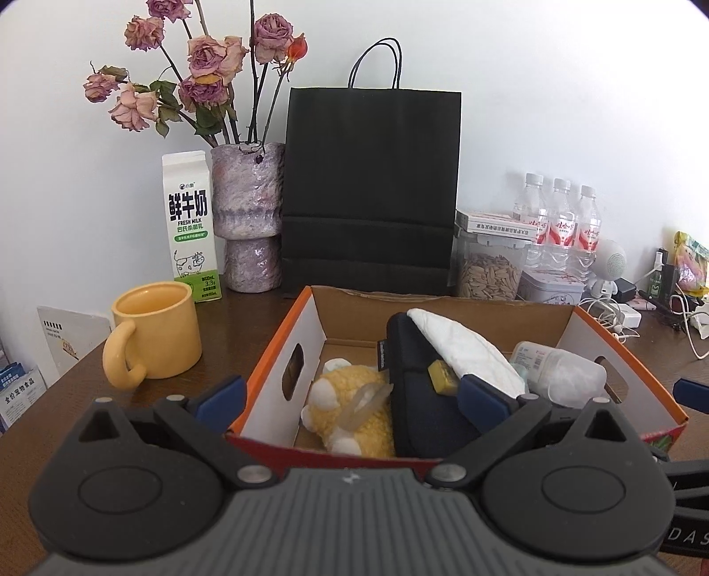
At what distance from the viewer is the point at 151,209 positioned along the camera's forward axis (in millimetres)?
604

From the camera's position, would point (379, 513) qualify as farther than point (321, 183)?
No

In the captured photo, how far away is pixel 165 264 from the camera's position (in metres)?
0.646

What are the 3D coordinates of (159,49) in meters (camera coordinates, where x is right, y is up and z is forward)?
(-0.410, 0.525, 0.465)

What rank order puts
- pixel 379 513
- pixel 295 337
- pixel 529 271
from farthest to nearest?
1. pixel 529 271
2. pixel 295 337
3. pixel 379 513

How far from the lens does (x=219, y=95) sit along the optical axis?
0.360 meters

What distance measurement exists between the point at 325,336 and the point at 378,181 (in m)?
0.229

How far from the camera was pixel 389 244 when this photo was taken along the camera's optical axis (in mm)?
479

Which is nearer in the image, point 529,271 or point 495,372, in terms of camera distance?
point 495,372

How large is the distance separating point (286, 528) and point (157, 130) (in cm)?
52.0

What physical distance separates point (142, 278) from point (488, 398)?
0.782 metres

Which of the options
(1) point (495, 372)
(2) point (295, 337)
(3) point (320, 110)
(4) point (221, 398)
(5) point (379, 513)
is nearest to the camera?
(5) point (379, 513)

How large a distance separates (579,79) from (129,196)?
984mm

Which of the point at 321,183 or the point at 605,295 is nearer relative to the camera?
the point at 321,183

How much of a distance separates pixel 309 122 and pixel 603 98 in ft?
1.944

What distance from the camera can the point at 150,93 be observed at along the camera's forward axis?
1.100 feet

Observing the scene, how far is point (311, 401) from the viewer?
217mm

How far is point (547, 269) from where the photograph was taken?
51.7 centimetres

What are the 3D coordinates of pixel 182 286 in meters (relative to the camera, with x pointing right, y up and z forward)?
(-0.193, 0.011, 0.341)

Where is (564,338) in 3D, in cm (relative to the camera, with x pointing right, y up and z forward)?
(26.5, -5.4, 35.2)

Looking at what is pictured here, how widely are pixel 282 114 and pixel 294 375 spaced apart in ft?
1.518

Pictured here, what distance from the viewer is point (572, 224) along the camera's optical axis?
498 millimetres

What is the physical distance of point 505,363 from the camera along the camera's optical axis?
0.770ft
